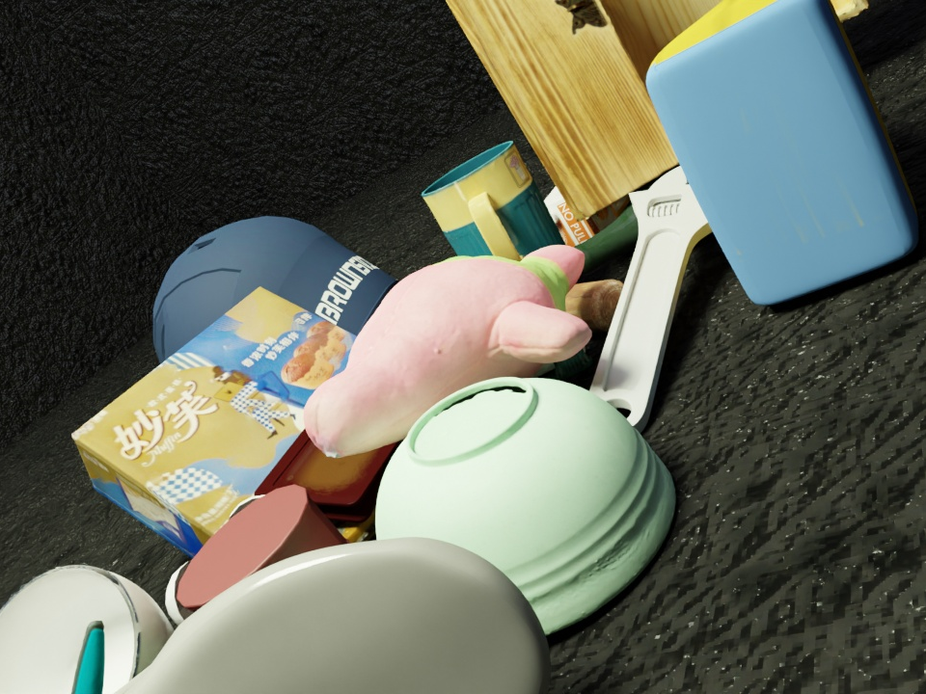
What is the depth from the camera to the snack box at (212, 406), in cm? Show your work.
Edge pixels: (121, 508), (315, 314)
Real size across the line of sight ~ 21.4 cm
Apparent size = sqrt((315 - 121)**2 + (508 - 314)**2) = 274 px
Focal length ~ 890 px
Distance from the camera = focal length * real size / apparent size = 890 * 21.4 / 274 = 69.5 cm
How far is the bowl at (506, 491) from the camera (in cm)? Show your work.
Edge pixels: (412, 425), (650, 561)
Real size across the line of sight ~ 13.2 cm
Apparent size = sqrt((650 - 412)**2 + (561 - 425)**2) = 274 px
Distance from the camera = focal length * real size / apparent size = 890 * 13.2 / 274 = 42.9 cm
